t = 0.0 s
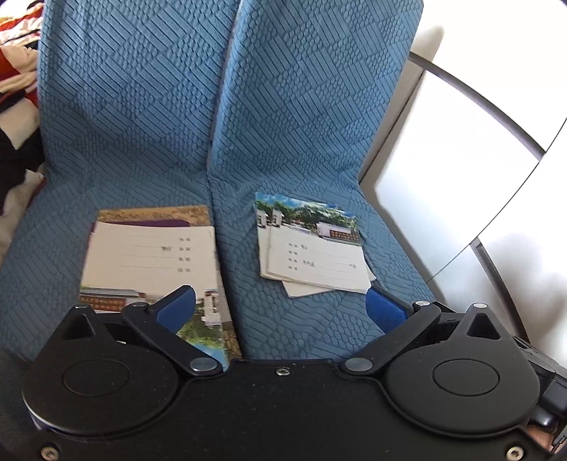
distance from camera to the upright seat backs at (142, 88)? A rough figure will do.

14 inches

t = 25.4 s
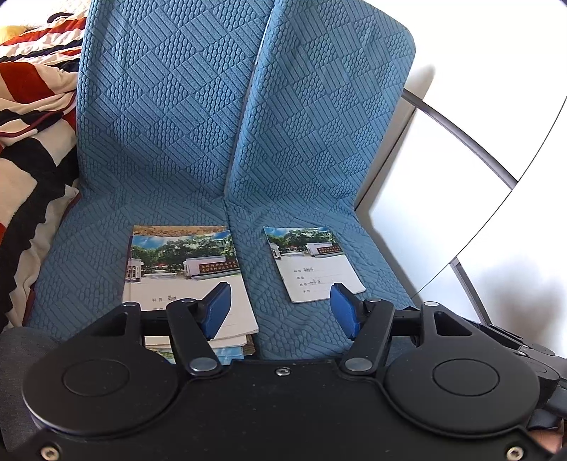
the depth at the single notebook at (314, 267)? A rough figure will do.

21 inches

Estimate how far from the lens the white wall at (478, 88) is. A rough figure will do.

17 inches

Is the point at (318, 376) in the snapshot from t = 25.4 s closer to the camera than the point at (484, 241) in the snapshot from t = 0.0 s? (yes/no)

yes

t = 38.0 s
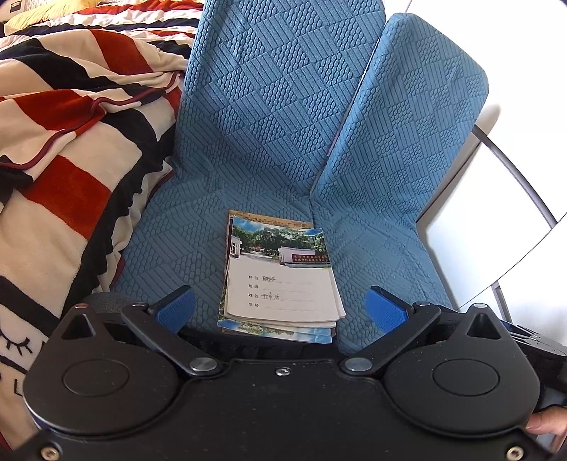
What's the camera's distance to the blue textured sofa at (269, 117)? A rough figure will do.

21 inches

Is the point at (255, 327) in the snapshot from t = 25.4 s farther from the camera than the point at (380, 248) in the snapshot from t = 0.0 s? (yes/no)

no

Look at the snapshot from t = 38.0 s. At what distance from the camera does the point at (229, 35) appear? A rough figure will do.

16 inches

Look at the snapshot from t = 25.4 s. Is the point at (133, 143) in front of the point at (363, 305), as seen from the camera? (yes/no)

no

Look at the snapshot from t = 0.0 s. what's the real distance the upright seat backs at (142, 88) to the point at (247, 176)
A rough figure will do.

11 inches

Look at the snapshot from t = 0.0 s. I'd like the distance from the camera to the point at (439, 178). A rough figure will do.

20 inches

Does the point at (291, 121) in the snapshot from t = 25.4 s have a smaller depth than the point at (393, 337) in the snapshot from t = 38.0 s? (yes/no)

no

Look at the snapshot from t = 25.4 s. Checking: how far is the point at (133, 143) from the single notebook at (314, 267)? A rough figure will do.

18 inches

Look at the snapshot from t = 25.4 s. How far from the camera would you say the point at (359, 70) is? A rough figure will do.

19 inches

